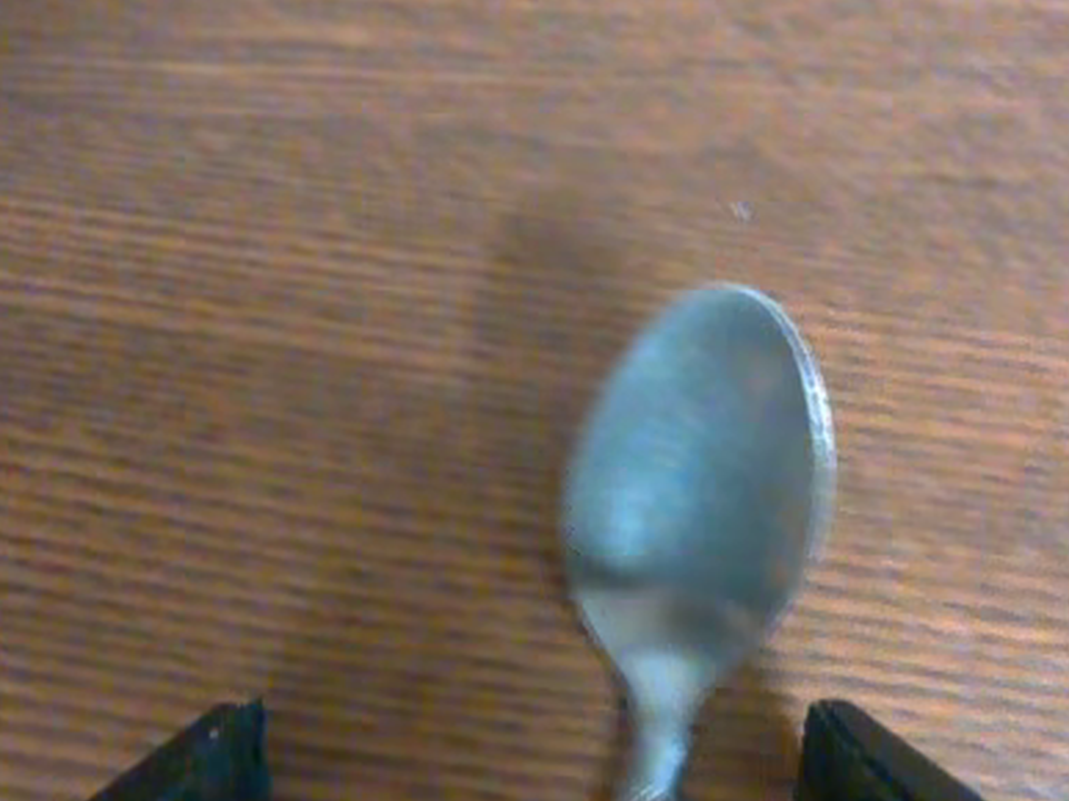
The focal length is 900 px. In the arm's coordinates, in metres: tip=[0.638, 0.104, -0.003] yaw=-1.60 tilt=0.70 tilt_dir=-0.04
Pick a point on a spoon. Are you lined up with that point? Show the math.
Spoon: pixel (700, 465)
Going straight down, the gripper lands at: (532, 746)
Gap right in the picture: about 0.017 m
Gap up in the picture: about 0.030 m
Picture right, in the arm's axes = (cos(yaw), sin(yaw)) = (cos(-1.60), sin(-1.60)) = (-0.029, -1.000)
Picture up, in the arm's axes = (-sin(yaw), cos(yaw)) = (1.000, -0.029)
Move = gap right * picture right + gap up * picture up = 0.017 * (-0.029, -1.000) + 0.030 * (1.000, -0.029) = (0.030, -0.018) m
New position = tip + move = (0.638, 0.104) + (0.030, -0.018) = (0.668, 0.086) m
Distance to move = sqrt(0.030^2 + (-0.018)^2) = 0.035 m
Lined up (within 0.02 m)? 0.035 >= 0.02, so no
